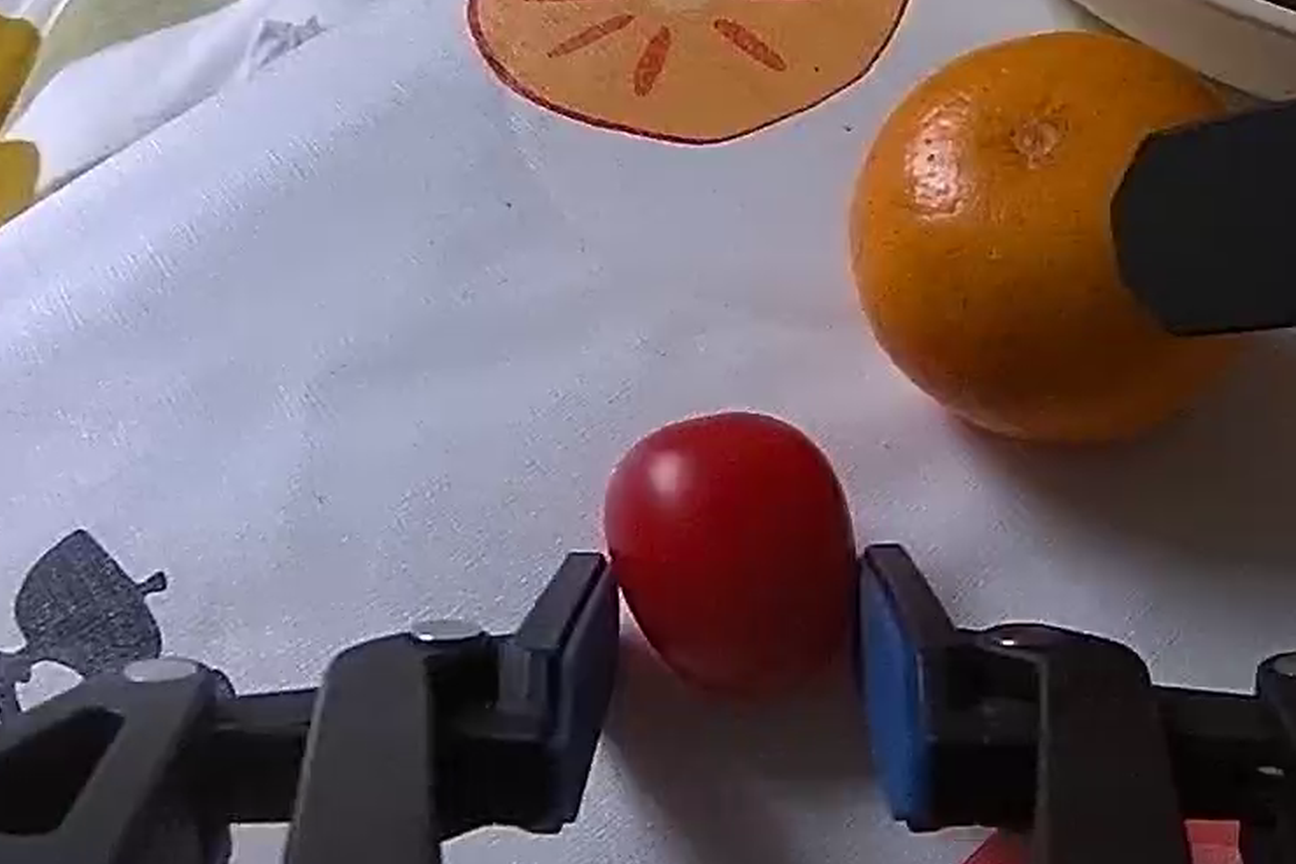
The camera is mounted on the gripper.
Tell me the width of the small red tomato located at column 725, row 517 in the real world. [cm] roughly 2.7 cm
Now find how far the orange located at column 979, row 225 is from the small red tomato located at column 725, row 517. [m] roughly 0.049 m
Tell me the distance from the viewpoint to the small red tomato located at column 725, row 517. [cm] roughly 14.2 cm
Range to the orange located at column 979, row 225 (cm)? roughly 16.0 cm
